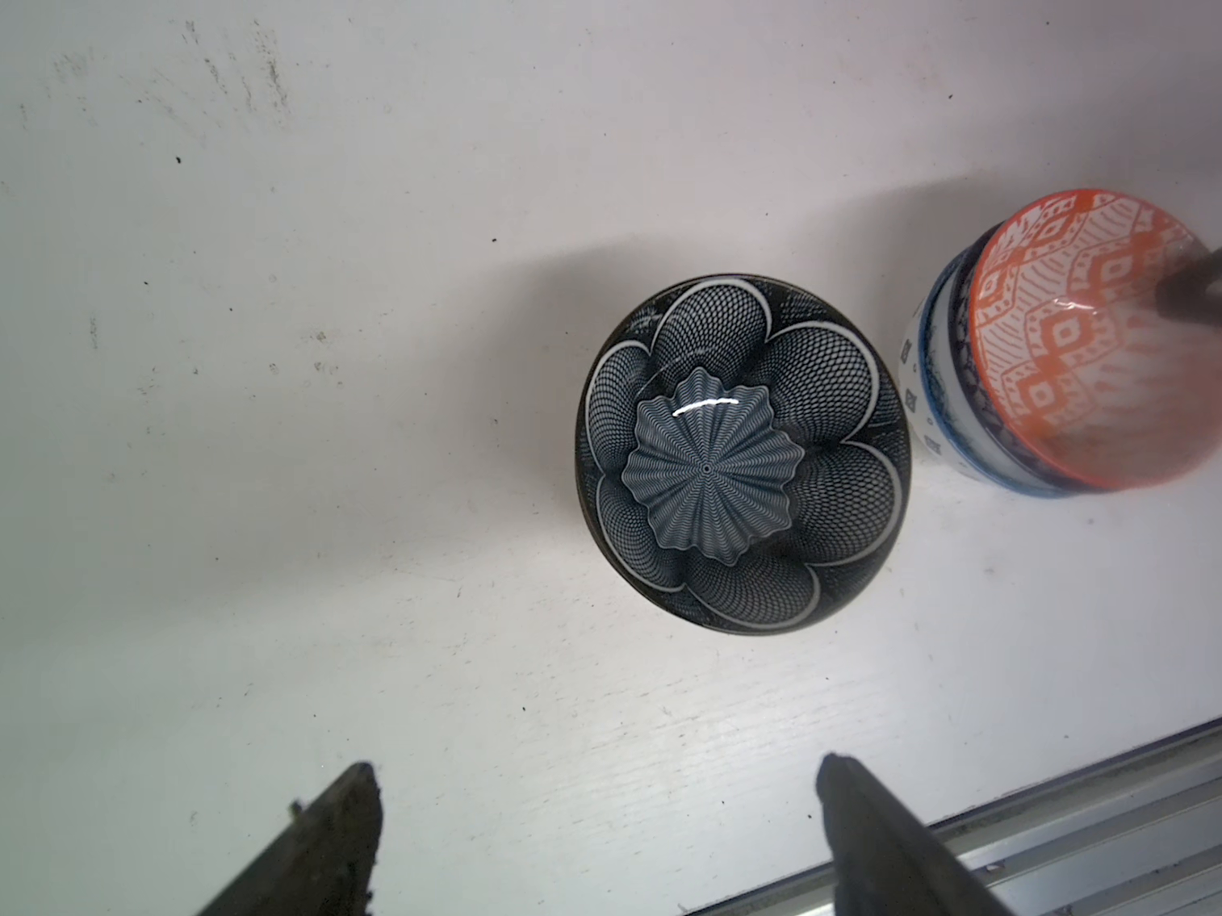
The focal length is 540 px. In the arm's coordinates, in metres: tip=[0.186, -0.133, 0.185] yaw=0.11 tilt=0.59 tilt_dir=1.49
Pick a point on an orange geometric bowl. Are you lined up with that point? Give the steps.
Orange geometric bowl: pixel (1115, 388)
Going straight down, the gripper lands at: (563, 629)
Error right in the picture ≈ 0.246 m
Error up in the picture ≈ 0.105 m
Picture right, in the arm's axes = (cos(yaw), sin(yaw)) = (cos(0.11), sin(0.11)) = (0.994, 0.110)
Picture up, in the arm's axes = (-sin(yaw), cos(yaw)) = (-0.110, 0.994)
Move = error right × picture right + error up × picture up = 0.246 × (0.994, 0.110) + 0.105 × (-0.110, 0.994) = (0.233, 0.131) m
Goal = tip + move = (0.186, -0.133) + (0.233, 0.131) = (0.419, -0.002) m
Distance to move = √(0.233² + 0.131²) = 0.267 m
Lined up (within 0.02 m)? 0.267 ≥ 0.02, so no
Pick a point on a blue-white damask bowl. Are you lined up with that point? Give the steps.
Blue-white damask bowl: pixel (743, 428)
Going straight down, the gripper lands at: (563, 629)
Error right in the picture ≈ 0.071 m
Error up in the picture ≈ 0.084 m
Picture right, in the arm's axes = (cos(yaw), sin(yaw)) = (cos(0.11), sin(0.11)) = (0.994, 0.110)
Picture up, in the arm's axes = (-sin(yaw), cos(yaw)) = (-0.110, 0.994)
Move = error right × picture right + error up × picture up = 0.071 × (0.994, 0.110) + 0.084 × (-0.110, 0.994) = (0.061, 0.091) m
Goal = tip + move = (0.186, -0.133) + (0.061, 0.091) = (0.247, -0.042) m
Distance to move = √(0.061² + 0.091²) = 0.110 m
Lined up (within 0.02 m)? 0.110 ≥ 0.02, so no
